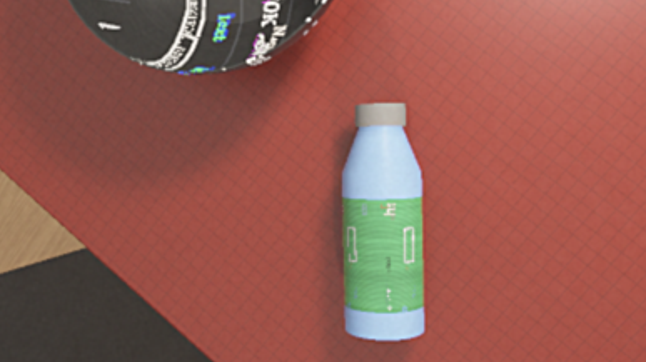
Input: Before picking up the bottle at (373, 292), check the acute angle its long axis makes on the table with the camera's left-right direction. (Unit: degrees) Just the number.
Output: 89
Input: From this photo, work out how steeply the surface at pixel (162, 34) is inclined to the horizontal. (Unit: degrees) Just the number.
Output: 51
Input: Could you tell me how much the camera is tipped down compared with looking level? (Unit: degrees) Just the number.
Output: 80
